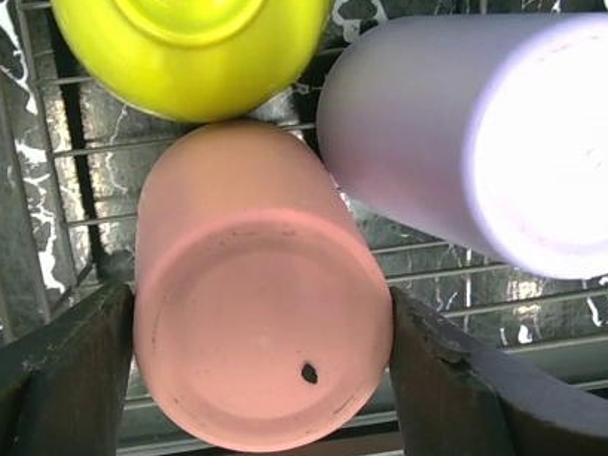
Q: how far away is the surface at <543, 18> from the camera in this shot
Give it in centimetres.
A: 13.5 centimetres
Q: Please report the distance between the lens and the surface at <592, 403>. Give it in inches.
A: 3.2 inches
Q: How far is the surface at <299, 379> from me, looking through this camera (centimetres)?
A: 13.5 centimetres
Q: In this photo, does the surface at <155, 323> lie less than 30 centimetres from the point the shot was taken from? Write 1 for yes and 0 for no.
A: 1
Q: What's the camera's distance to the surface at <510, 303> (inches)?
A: 12.4 inches
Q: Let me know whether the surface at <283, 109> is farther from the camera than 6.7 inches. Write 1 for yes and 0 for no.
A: 1
